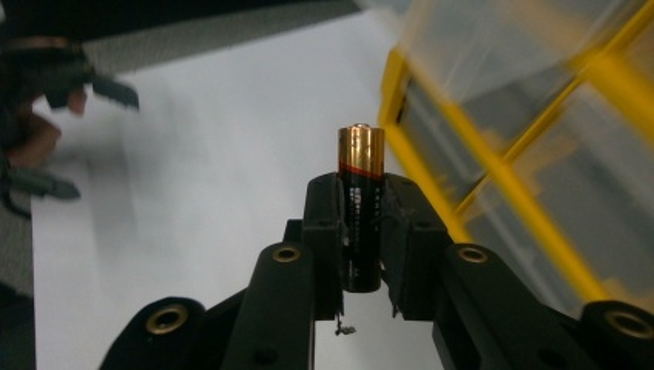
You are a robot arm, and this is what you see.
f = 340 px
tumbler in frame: NO
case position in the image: 509,185
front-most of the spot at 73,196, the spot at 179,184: The spot at 73,196
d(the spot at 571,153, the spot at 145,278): 35 cm
